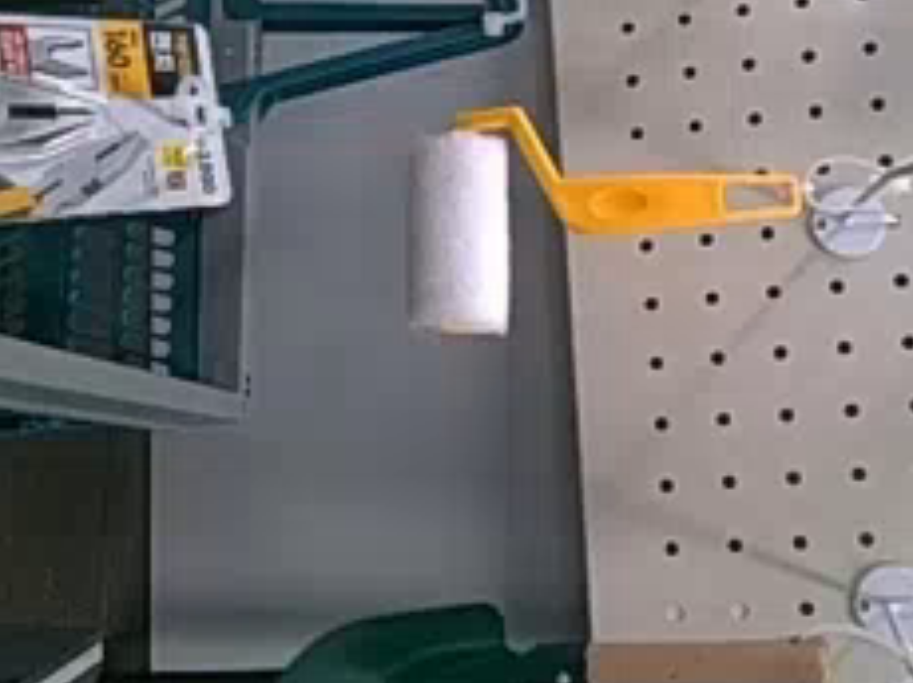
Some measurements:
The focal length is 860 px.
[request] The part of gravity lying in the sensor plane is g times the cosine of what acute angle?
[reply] 73 degrees.
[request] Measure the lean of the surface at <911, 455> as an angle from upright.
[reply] 88 degrees.
